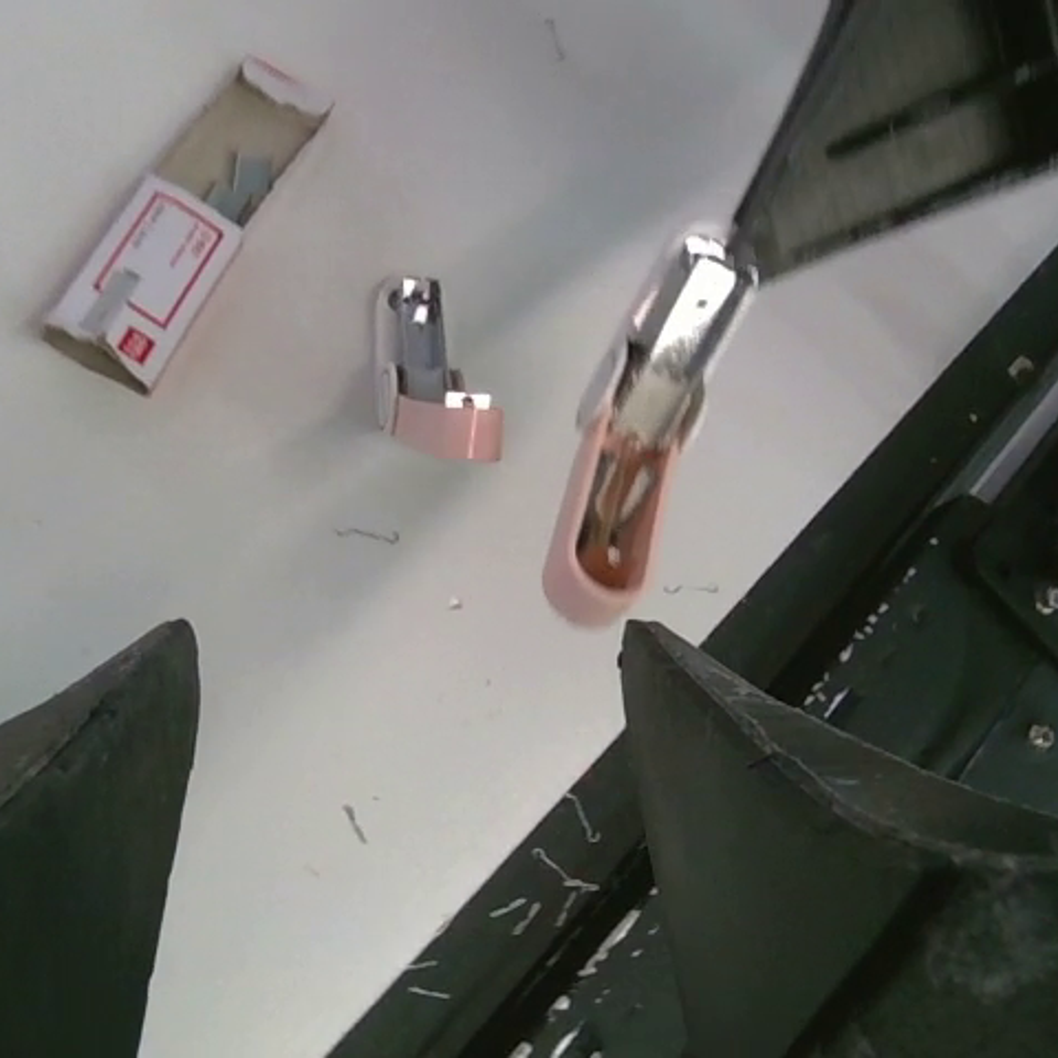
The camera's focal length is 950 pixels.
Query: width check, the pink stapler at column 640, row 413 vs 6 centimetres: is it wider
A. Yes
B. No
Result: B
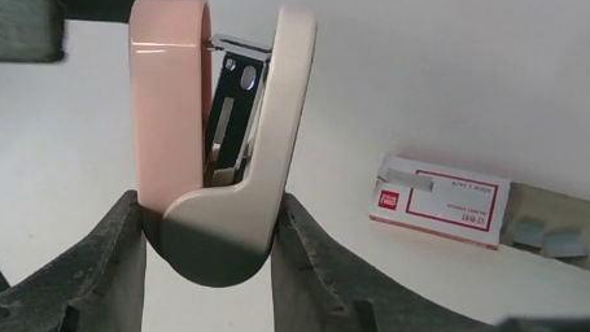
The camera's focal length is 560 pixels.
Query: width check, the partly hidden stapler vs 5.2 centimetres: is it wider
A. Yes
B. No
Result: B
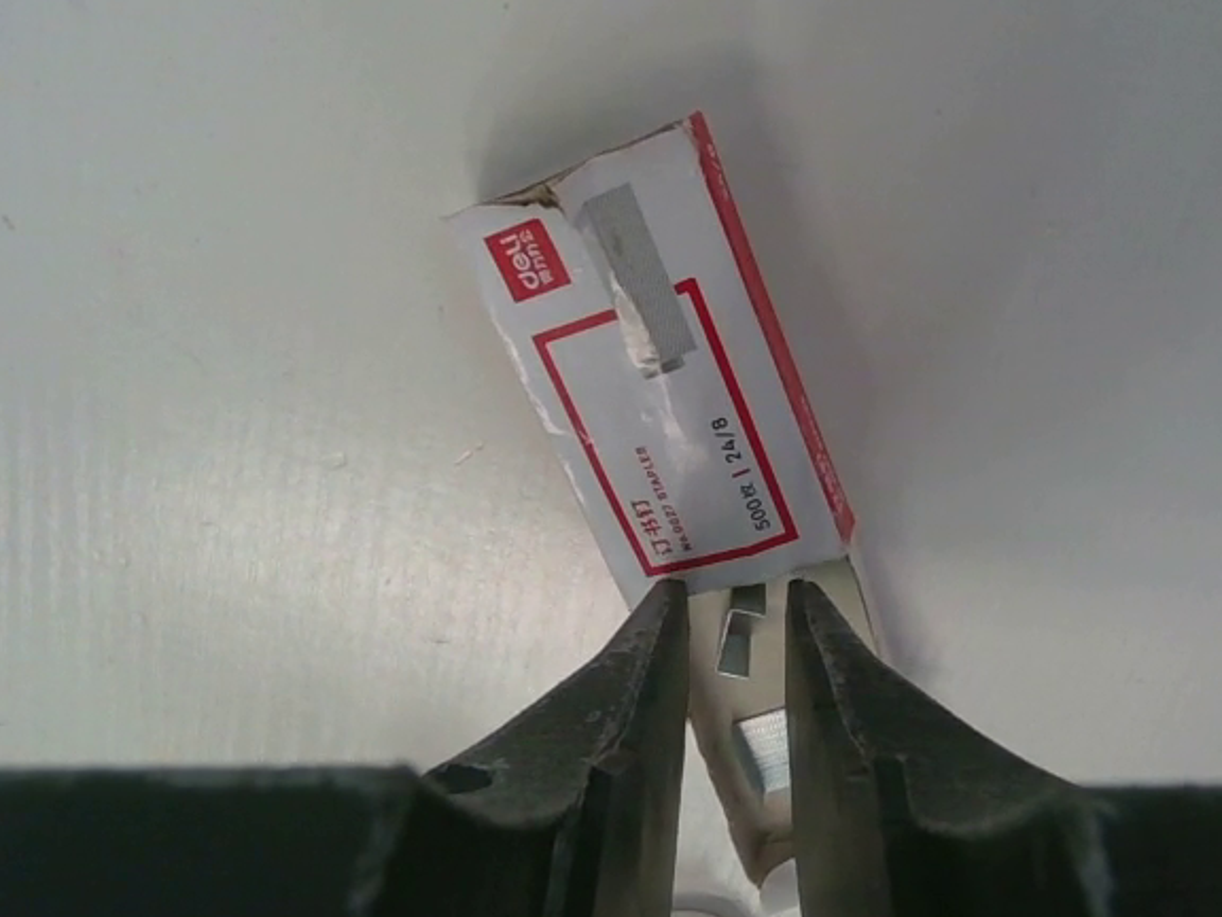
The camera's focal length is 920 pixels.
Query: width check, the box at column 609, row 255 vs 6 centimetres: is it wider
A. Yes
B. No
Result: B
